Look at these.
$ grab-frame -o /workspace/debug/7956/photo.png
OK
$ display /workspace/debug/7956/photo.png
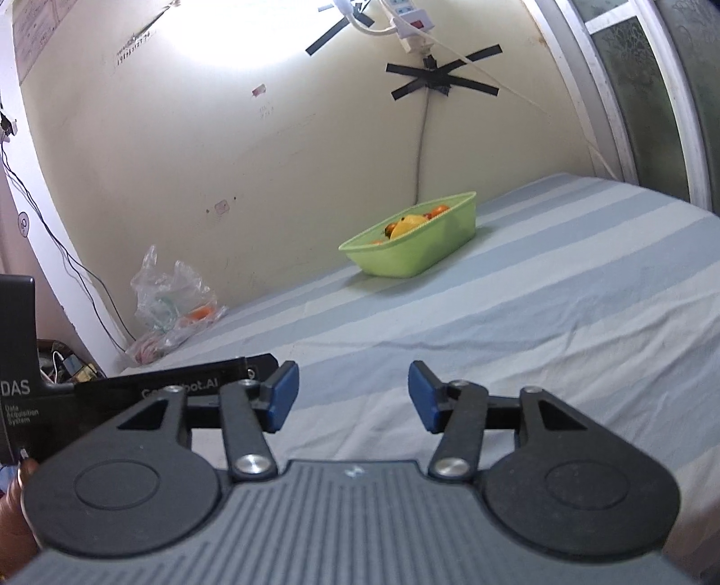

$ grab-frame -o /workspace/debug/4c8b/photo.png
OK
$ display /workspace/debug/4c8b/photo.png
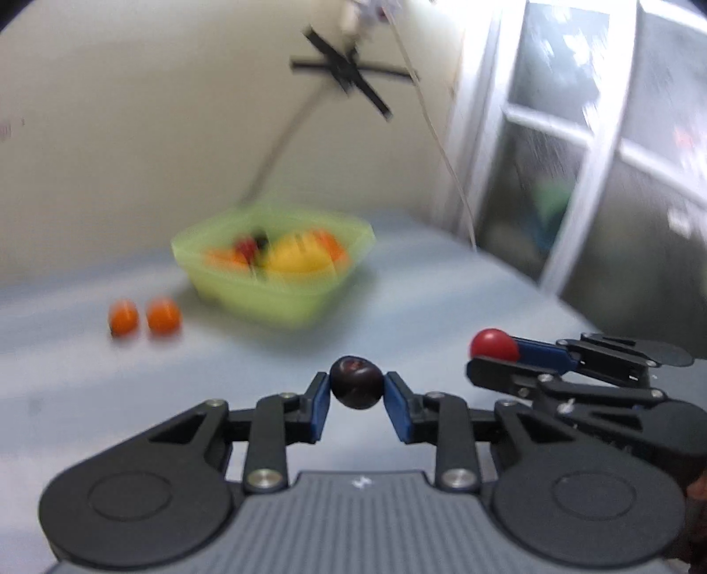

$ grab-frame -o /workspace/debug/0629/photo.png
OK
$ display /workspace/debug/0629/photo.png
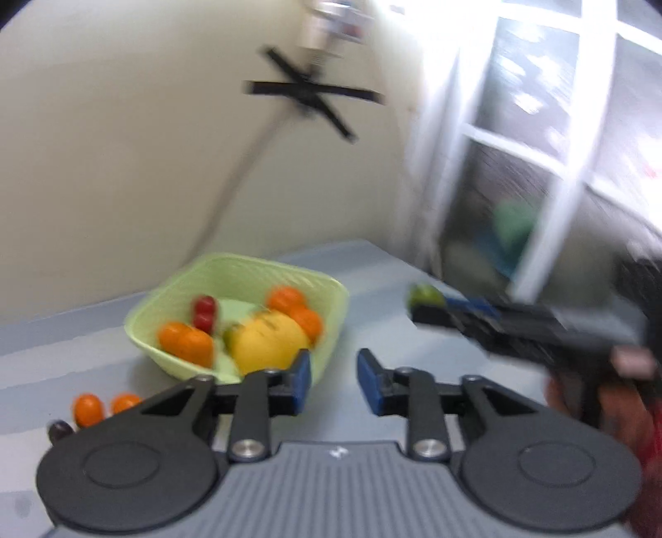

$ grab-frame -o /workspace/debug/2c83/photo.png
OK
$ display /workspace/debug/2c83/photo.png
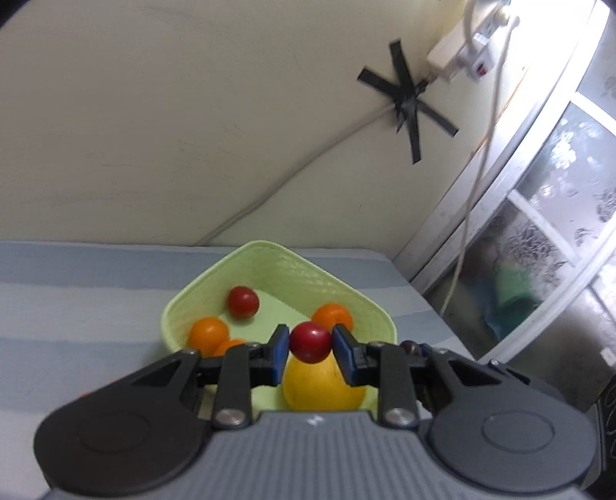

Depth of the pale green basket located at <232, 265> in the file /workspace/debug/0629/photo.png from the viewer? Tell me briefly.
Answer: Maybe 0.349 m.
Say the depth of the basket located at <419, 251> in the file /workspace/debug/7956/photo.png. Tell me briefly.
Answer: Roughly 0.372 m.
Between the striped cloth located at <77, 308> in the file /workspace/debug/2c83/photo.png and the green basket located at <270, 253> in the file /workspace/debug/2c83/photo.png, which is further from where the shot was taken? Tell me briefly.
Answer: The green basket is the farther one.
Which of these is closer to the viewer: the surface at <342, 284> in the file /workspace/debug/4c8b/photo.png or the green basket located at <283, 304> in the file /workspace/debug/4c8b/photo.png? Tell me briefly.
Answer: The closer one is the green basket located at <283, 304> in the file /workspace/debug/4c8b/photo.png.
